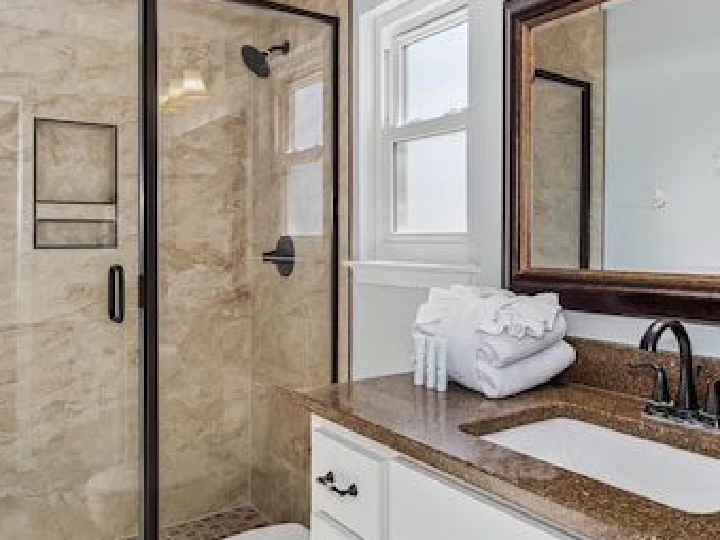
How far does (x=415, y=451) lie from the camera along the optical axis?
1093mm

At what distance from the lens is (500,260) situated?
1692mm

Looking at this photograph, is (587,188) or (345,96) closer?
(587,188)

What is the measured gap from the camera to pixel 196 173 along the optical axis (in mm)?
2532

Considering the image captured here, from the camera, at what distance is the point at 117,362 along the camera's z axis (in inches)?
98.0

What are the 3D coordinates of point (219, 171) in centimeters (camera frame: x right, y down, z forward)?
(-52, -38, 260)

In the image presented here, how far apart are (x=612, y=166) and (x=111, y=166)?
176cm

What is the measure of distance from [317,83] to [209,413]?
1.32 metres

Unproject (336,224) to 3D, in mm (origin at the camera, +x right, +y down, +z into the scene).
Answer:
(-76, -165, 2408)

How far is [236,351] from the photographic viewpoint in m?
2.72

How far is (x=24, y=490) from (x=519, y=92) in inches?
86.6

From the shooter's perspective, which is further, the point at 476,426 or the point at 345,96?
the point at 345,96

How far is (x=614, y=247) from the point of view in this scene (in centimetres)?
141

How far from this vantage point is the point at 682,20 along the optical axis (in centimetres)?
127

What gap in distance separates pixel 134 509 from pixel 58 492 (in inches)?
15.3

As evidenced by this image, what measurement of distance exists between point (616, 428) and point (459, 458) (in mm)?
387

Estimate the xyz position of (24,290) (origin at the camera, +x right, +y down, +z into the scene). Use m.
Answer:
(-1.18, 0.07, 2.51)

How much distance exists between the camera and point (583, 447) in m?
1.29

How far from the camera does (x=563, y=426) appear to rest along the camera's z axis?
4.31 feet

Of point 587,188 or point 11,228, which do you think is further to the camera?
point 11,228

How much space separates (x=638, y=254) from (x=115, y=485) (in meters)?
1.96

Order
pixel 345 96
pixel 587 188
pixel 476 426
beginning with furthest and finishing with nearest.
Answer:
pixel 345 96, pixel 587 188, pixel 476 426

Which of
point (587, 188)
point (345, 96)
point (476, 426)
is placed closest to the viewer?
point (476, 426)
